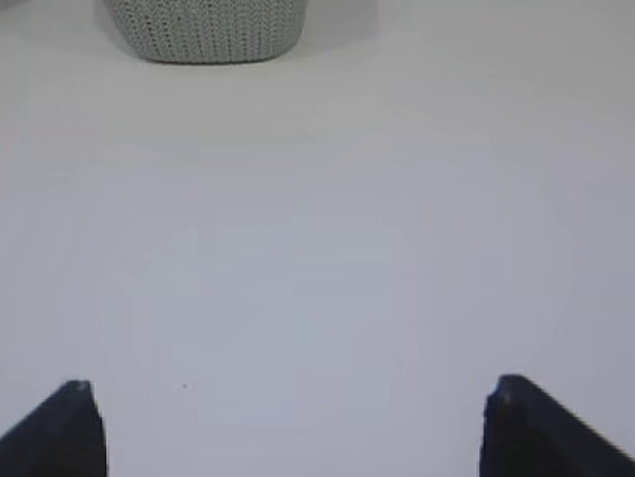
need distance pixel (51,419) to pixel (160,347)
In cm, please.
approx 28.0 centimetres
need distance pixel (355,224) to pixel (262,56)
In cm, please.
approx 16.0 centimetres
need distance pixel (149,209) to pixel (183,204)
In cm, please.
approx 2.0 centimetres
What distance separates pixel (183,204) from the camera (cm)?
That's 43.6 centimetres.
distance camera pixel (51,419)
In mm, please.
It's about 100 millimetres away.
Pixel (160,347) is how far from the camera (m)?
About 0.375 metres from the camera.
